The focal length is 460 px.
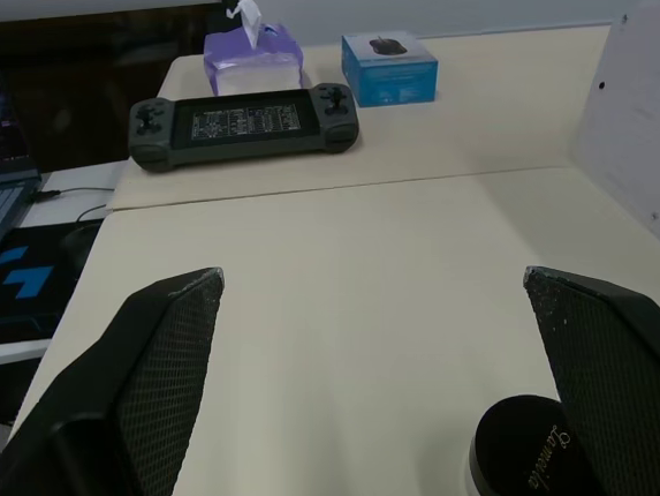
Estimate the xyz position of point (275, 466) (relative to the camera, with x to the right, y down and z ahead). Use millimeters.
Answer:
(-23, 91, 191)

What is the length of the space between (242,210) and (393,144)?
15.7cm

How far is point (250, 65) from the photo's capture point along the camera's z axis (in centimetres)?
46.1

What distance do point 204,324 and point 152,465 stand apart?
0.029 m

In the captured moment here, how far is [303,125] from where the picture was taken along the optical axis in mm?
397

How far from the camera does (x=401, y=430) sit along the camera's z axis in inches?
7.82

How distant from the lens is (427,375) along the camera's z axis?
222mm

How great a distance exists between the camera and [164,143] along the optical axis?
37.6 cm

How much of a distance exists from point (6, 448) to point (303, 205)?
304mm

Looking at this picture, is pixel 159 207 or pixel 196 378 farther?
pixel 159 207

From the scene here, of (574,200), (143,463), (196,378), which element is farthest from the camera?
(574,200)

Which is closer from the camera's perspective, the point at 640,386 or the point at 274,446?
the point at 640,386

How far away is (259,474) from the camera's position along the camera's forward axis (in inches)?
7.44

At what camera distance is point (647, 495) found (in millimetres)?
65

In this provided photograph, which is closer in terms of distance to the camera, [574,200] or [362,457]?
[362,457]

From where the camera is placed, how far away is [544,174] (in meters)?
0.363

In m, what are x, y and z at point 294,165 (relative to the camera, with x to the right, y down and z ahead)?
(-0.032, -0.073, 0.397)

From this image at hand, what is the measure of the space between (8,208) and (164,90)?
302mm

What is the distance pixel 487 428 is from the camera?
0.582 ft

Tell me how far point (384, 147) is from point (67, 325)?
0.287m

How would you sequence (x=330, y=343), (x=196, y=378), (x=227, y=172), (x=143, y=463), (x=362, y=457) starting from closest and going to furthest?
(x=143, y=463)
(x=196, y=378)
(x=362, y=457)
(x=330, y=343)
(x=227, y=172)

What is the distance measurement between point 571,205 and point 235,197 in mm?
258

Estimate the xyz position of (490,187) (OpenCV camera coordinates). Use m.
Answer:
(0.125, -0.048, 0.353)
